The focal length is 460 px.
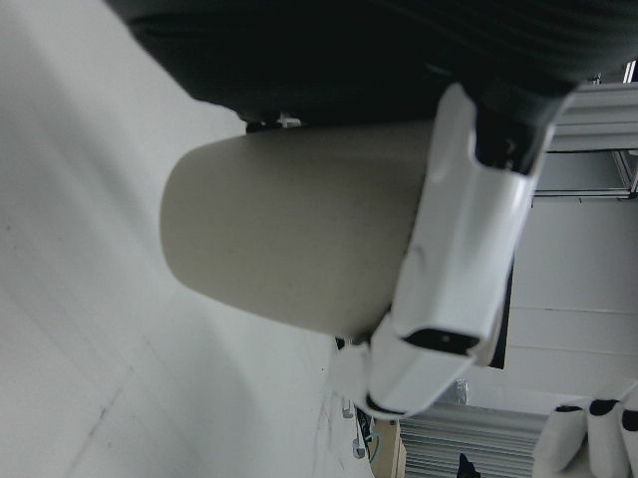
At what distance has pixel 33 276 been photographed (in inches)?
10.46

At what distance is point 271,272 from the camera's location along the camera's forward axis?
11.7cm

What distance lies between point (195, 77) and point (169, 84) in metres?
0.326

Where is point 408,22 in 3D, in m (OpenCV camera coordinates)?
(0.014, -0.034, 0.072)

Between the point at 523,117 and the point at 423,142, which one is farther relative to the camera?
the point at 423,142

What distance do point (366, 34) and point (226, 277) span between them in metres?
0.076

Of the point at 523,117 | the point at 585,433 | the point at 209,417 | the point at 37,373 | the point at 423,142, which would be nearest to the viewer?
the point at 523,117

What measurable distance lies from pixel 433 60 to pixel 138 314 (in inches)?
12.86

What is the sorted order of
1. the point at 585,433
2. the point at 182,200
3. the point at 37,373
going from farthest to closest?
the point at 37,373 > the point at 585,433 > the point at 182,200

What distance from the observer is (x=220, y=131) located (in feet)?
1.524

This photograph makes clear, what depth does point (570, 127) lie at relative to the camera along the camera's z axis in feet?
1.573

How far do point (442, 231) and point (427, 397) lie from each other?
41 mm

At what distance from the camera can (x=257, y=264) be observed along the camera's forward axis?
11.9cm

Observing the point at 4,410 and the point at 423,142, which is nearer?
the point at 423,142

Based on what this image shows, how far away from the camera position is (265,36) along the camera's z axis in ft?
0.255

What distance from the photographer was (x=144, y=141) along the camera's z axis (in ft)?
1.164

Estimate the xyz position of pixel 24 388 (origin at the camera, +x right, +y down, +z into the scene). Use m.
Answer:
(-0.168, 0.086, 0.260)

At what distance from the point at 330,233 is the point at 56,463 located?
10.83 inches

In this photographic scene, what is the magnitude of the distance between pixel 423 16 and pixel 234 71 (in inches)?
1.50

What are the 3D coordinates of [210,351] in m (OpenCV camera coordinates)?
(-0.107, 0.111, 0.449)

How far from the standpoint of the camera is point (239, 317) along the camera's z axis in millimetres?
506

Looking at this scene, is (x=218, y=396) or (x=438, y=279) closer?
(x=438, y=279)

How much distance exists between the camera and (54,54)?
0.278 m
